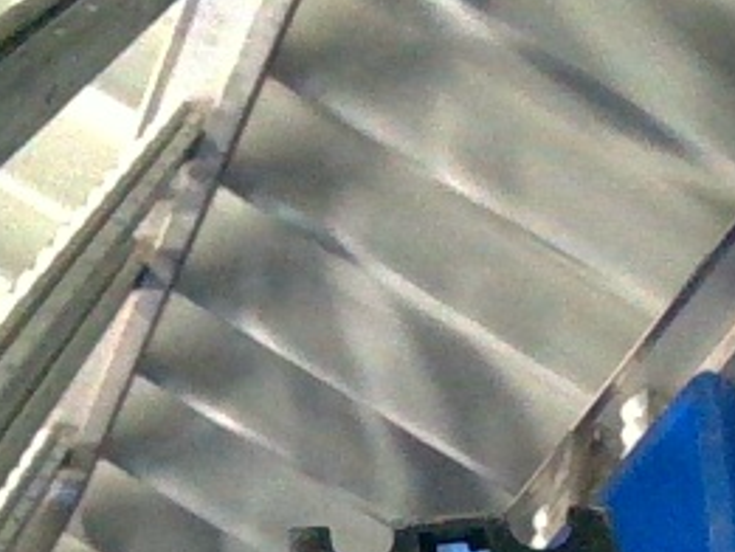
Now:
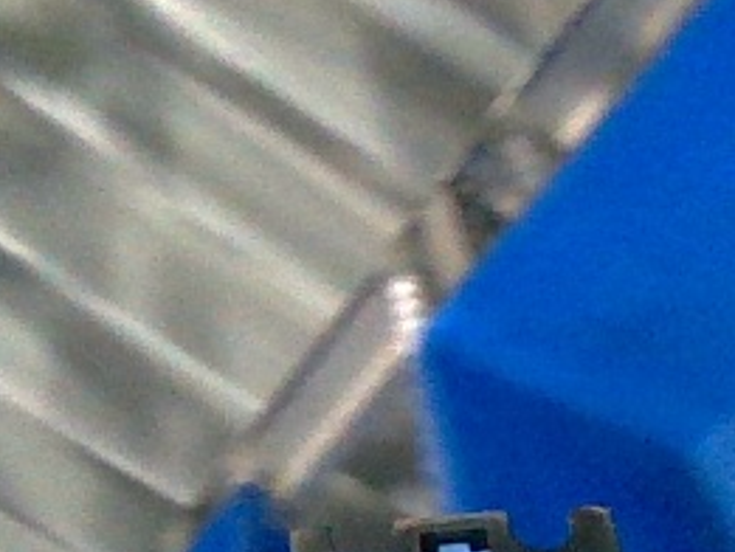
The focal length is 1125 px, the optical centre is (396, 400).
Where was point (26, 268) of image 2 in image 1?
[403, 176]
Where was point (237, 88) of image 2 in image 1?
out of view
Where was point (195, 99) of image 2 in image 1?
out of view
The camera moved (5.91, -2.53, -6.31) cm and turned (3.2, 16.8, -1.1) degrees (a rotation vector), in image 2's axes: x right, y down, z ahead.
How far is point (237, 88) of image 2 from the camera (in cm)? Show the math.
Match in image 1: out of view, so can't triangulate
Estimated depth ≈ 96.9 cm
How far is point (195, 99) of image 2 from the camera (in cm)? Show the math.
Match in image 1: out of view, so can't triangulate
Estimated depth ≈ 97.3 cm
